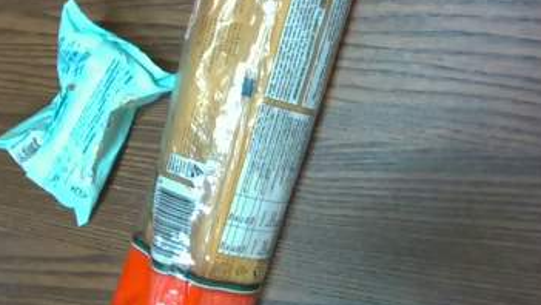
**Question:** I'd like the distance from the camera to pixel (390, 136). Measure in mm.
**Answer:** 277 mm

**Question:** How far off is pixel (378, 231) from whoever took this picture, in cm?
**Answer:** 28.1 cm

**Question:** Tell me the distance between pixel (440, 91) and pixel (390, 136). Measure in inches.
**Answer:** 1.3 in

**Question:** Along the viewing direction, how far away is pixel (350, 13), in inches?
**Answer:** 11.0 in

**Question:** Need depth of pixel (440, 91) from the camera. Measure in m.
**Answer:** 0.270 m

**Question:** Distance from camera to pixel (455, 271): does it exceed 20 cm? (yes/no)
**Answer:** yes

